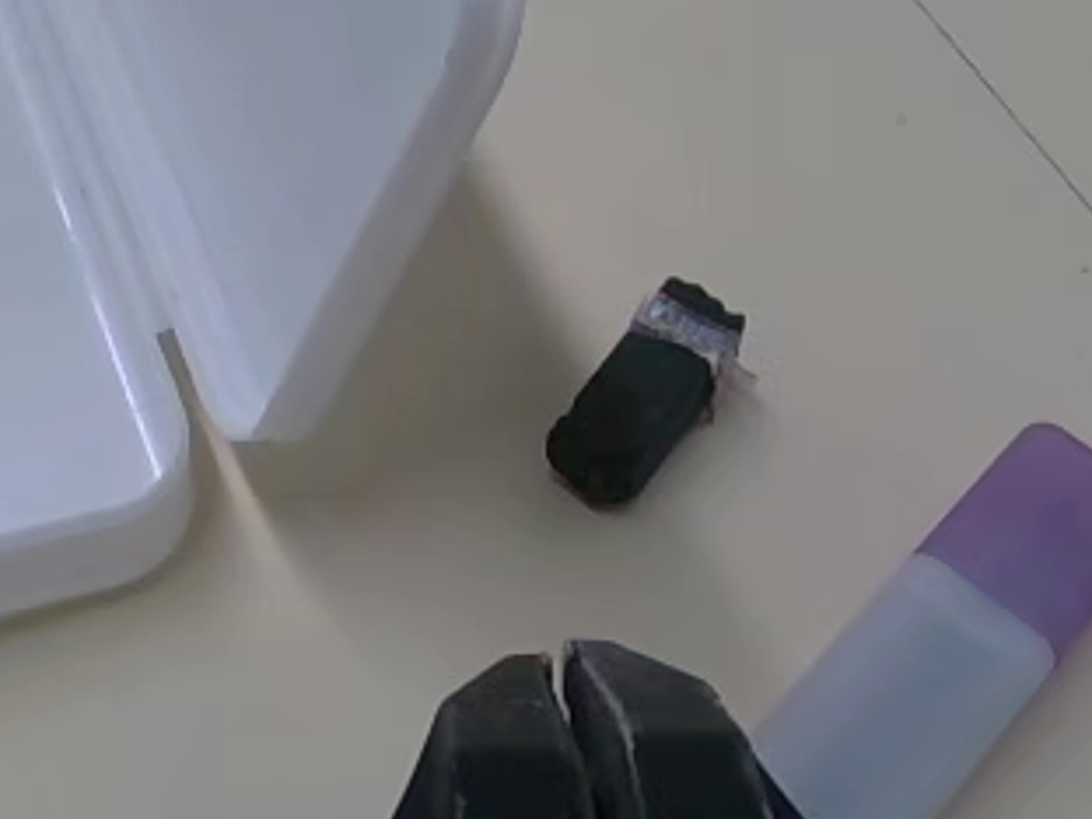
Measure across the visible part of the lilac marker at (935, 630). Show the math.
Actual size ≈ 2.5 cm
Edges: (883, 588), (1024, 703)
Size in the image = √((1024 − 883)² + (703 − 588)²) = 182 px
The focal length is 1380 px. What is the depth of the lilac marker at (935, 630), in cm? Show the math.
Depth = focal length × actual size / size in the image = 1380 × 2.5 / 182 = 19.0 cm
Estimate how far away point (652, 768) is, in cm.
7.3
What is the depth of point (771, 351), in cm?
24.0
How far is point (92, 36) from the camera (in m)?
0.242
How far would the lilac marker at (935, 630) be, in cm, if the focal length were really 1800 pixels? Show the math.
Depth = focal length × actual size / size in the image = 1800 × 2.5 / 182 = 24.7 cm
